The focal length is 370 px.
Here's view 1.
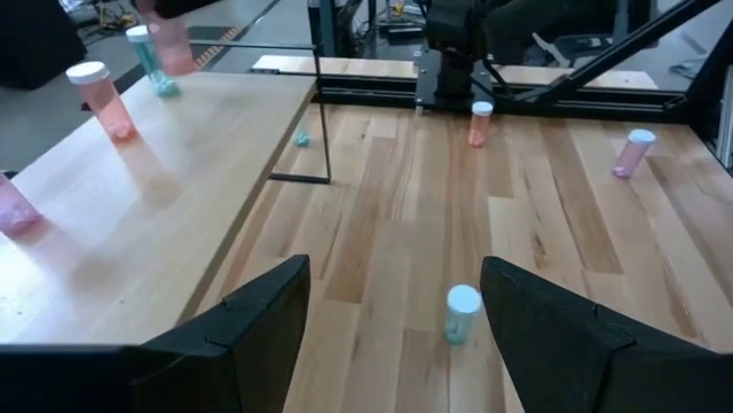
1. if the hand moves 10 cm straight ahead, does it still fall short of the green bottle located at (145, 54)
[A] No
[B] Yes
[B] Yes
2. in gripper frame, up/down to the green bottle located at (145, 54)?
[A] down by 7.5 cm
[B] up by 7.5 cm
[B] up by 7.5 cm
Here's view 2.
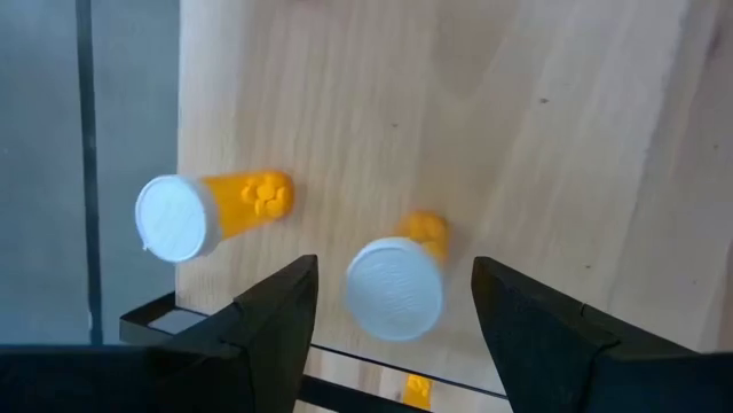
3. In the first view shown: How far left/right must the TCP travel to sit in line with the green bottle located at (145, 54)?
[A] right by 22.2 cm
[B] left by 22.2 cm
[B] left by 22.2 cm
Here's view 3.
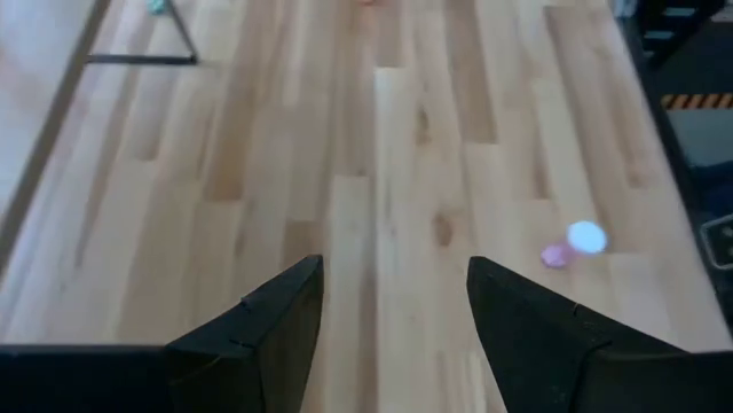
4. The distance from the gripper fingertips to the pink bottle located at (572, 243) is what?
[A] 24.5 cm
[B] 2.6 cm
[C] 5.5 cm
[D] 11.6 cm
[A] 24.5 cm
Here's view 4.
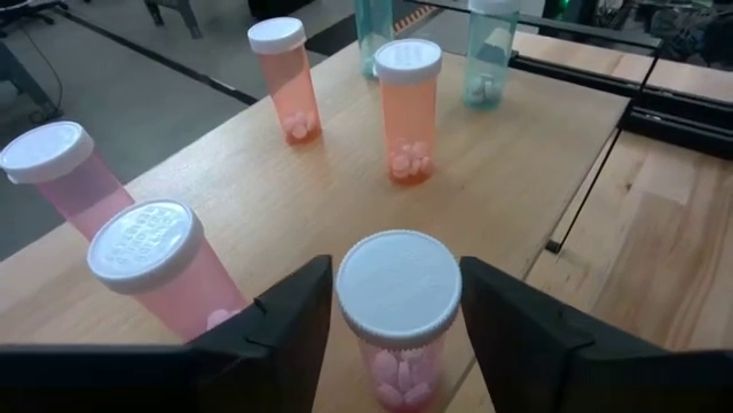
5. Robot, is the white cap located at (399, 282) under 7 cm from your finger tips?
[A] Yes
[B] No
[A] Yes
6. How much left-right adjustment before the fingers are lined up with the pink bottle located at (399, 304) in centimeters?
Left by 0.4 cm
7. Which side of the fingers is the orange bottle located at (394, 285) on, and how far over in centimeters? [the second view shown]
Left by 0.4 cm
